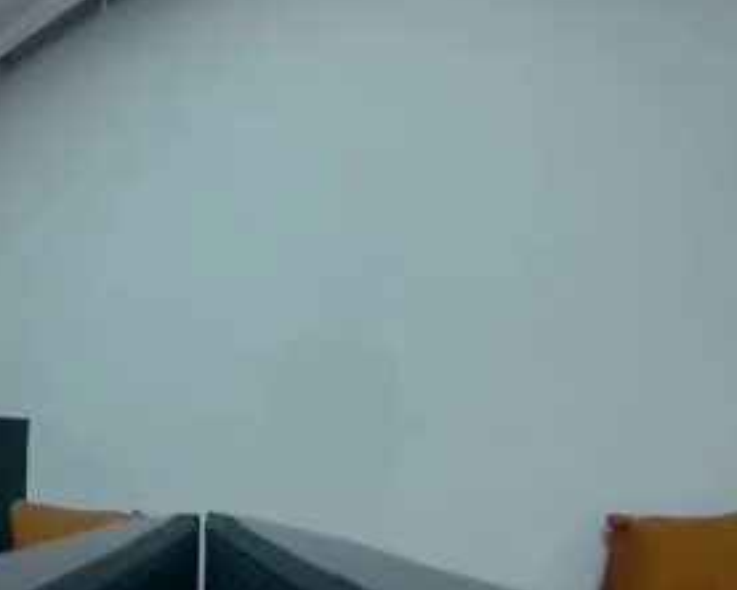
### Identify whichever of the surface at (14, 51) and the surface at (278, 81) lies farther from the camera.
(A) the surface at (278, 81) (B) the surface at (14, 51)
B

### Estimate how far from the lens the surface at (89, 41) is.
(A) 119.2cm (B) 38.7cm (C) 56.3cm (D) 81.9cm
A

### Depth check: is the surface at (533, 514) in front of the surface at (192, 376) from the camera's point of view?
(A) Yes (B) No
A

